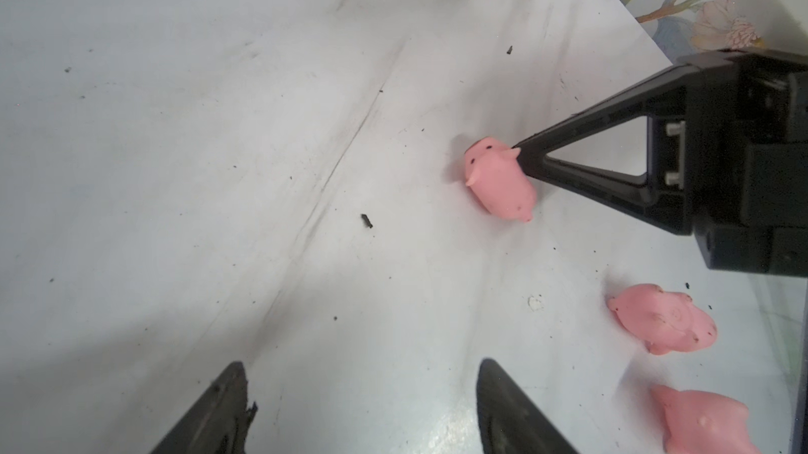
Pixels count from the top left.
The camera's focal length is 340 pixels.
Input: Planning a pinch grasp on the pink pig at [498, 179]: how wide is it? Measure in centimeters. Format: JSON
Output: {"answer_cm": 2.9}
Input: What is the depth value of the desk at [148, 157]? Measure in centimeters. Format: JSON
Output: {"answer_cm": 14.1}
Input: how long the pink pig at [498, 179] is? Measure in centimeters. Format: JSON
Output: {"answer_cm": 4.6}
